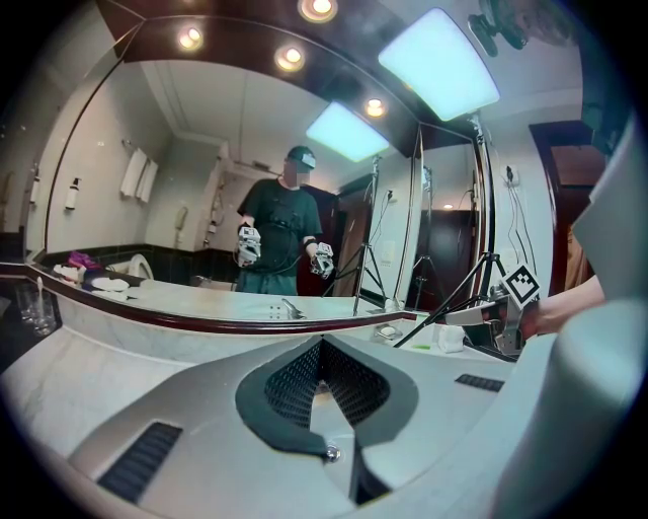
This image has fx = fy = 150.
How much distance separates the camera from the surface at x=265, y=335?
About 0.338 m from the camera.

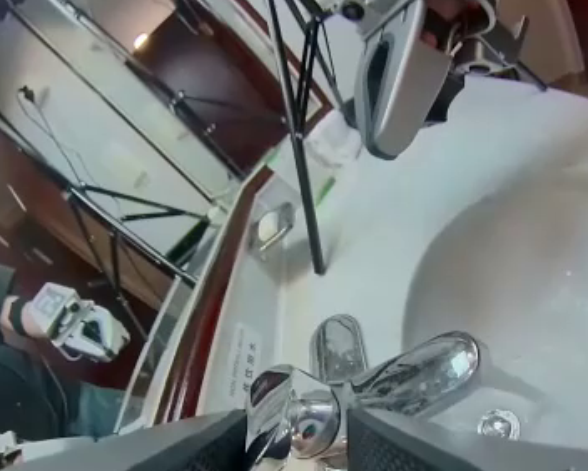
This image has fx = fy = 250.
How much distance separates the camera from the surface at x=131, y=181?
About 0.790 m from the camera.

